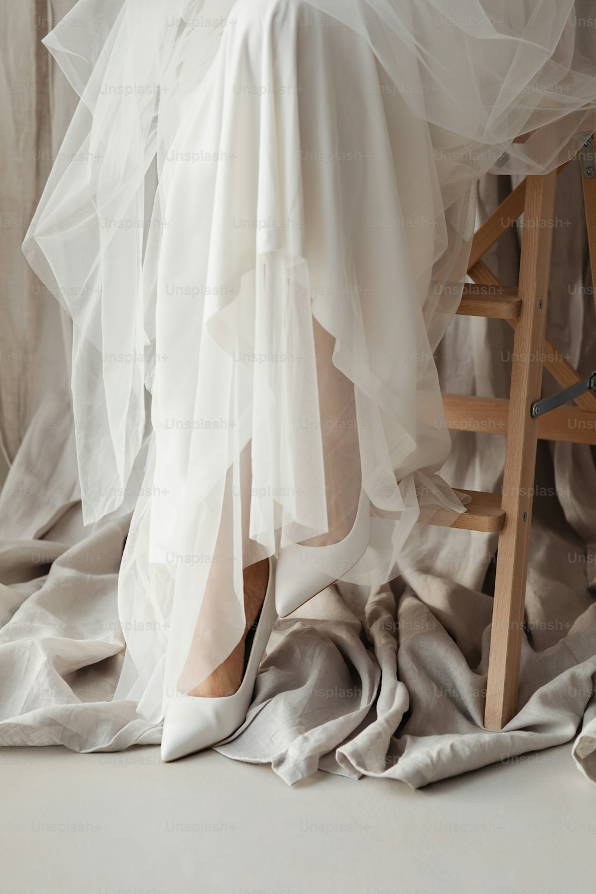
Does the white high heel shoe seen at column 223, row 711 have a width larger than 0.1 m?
no
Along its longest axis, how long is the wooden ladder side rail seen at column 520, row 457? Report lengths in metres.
Probably 0.58 m.
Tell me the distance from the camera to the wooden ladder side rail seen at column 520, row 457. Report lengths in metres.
I'd estimate 1.34 m.
